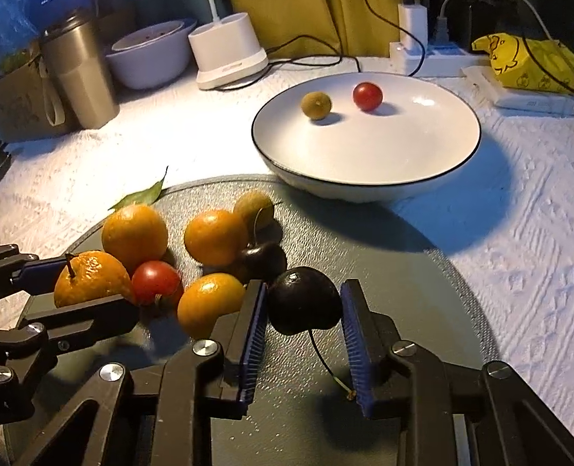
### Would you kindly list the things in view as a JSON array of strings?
["black gripper fingers", "dark round fruit with a stem", "orange round fruits", "red round fruits", "small tan-green round fruits", "green leaf", "white bowl", "dark grey round surface", "speckled white countertop", "cables", "yellow package", "metal container"]

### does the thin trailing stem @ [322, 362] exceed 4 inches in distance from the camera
Yes.

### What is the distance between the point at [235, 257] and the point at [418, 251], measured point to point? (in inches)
4.1

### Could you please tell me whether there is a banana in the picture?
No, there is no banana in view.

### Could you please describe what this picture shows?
A black gripper holds a dark round fruit with a thin stem above a dark grey round surface with other small fruits on it, near a white bowl on a speckled white countertop.

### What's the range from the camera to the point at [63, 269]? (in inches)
5.6

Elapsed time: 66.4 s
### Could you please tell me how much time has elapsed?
66.4 s

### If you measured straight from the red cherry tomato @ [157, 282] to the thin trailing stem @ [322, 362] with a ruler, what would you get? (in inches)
3.7

